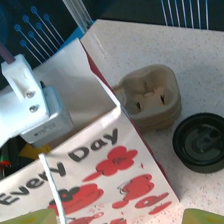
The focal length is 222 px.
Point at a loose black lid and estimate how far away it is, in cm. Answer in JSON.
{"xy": [203, 141], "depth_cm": 34.9}
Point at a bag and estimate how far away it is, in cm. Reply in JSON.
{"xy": [104, 163], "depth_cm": 19.6}
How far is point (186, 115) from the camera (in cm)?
42.8
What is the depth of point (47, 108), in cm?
17.5
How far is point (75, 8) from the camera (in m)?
0.714
